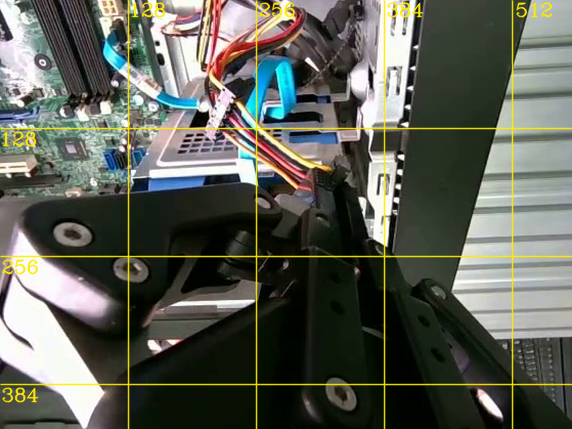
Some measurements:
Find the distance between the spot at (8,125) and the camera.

0.338 m

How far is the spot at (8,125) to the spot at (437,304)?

0.368 m

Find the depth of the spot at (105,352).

0.068 m

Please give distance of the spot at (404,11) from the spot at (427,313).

0.104 m

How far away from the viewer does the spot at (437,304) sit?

0.116 m

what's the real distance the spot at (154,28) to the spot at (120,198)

0.258 m

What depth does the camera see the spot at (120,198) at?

0.087 m

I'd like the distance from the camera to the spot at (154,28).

0.300 m

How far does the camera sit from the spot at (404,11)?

0.141 m

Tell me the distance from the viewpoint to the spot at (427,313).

0.098 m

